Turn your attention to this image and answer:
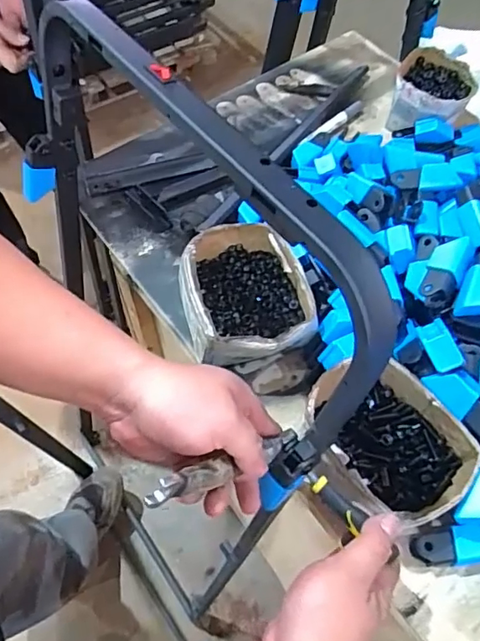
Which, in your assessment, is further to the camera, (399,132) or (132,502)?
(132,502)

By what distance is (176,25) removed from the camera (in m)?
2.056

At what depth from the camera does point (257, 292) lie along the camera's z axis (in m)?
0.681

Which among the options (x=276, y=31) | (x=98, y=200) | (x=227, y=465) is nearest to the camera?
(x=227, y=465)

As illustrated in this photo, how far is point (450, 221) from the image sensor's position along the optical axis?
65.8cm

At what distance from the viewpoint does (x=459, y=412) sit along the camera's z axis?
55.1 cm

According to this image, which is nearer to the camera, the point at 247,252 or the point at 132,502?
the point at 247,252

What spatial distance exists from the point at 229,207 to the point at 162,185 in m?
0.113

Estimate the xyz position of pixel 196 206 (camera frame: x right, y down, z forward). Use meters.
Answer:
(-0.062, -0.163, 0.752)

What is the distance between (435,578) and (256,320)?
0.329 m

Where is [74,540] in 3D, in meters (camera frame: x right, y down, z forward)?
(-0.356, 0.469, 1.159)

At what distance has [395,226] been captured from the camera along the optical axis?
26.16 inches

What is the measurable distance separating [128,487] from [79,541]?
208mm

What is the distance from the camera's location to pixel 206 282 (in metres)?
0.672

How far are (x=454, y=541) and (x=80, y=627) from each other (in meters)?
0.969

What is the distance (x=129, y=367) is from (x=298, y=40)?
89.7 centimetres

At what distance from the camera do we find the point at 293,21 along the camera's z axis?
998 mm

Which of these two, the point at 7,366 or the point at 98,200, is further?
the point at 98,200

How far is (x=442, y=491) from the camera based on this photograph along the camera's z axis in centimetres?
56.1

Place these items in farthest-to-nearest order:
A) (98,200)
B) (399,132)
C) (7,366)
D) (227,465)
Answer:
(399,132), (98,200), (227,465), (7,366)

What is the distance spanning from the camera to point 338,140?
0.806 m

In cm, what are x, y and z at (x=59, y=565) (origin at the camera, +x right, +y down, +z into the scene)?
(-33.4, 44.8, 99.8)

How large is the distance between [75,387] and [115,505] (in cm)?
95.4
